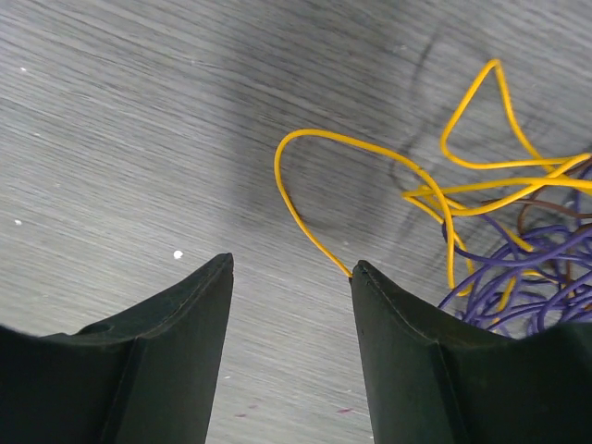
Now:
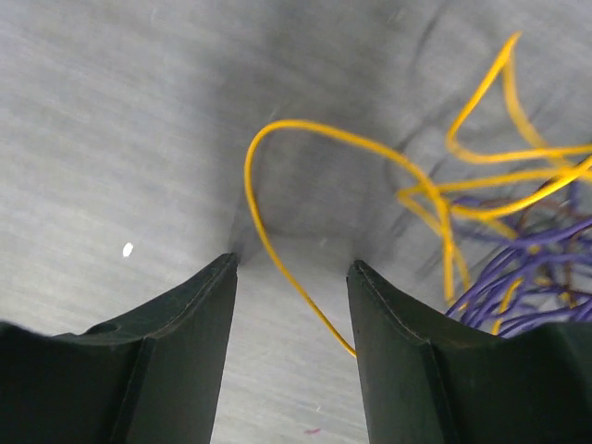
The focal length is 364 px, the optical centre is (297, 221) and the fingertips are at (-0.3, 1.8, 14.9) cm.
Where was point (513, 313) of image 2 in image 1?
[517, 302]
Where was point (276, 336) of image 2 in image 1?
[307, 325]
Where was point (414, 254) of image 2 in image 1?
[423, 248]
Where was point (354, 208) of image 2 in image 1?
[368, 206]
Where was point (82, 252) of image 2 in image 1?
[142, 256]
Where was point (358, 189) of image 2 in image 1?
[370, 188]
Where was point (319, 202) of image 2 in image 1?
[337, 201]
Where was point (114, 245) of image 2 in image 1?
[167, 249]
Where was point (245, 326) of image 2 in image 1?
[280, 317]
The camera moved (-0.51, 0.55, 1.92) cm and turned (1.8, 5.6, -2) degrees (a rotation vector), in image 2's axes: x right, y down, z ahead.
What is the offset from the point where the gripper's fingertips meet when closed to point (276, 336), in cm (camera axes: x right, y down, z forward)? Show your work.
Match in image 1: (307, 325)
Lens distortion: small
With the camera's turn undone = (307, 325) rotated by (-1.8, -5.6, 2) degrees = (267, 337)
Disparity in x = 267 − 276 = -9 px, too small to triangulate
Estimated depth ≈ 17.3 cm
Right of the camera = (x − centre x) × depth ÷ focal length = (276 − 297) × 17.3 ÷ 364 = -1.0 cm
Down from the camera = (y − centre y) × depth ÷ focal length = (336 − 221) × 17.3 ÷ 364 = 5.5 cm
From the fingertips = (right, down, depth) − fingertips = (-1.0, 5.5, 17.3) − (-0.3, 1.8, 14.9) = (-0.7, 3.7, 2.4) cm
Between the fingers? no
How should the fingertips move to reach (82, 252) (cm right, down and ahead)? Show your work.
Match in image 1: (142, 256)
Lens distortion: small
With the camera's turn undone = (142, 256) rotated by (-1.8, -5.6, 2) degrees = (96, 263)
Disparity in x = 96 − 82 = 14 px
Pixels from centre = 96 − 297 = -201 px
Depth = (focal length × move right − pixels from centre × move ahead) ÷ disparity = (364 × (-0.51) − (-201) × 1.92) ÷ 14 = (-185.64 − (-385.92)) ÷ 14 = 200.28 ÷ 14 = 14.3 cm
Right of the camera = (x − centre x) × depth ÷ focal length = (82 − 297) × 14.3 ÷ 364 = -8.4 cm
Down from the camera = (y − centre y) × depth ÷ focal length = (252 − 221) × 14.3 ÷ 364 = 1.2 cm
From the fingertips = (right, down, depth) − fingertips = (-8.4, 1.2, 14.3) − (-0.3, 1.8, 14.9) = (-8.1, -0.6, -0.6) cm
Between the fingers? no
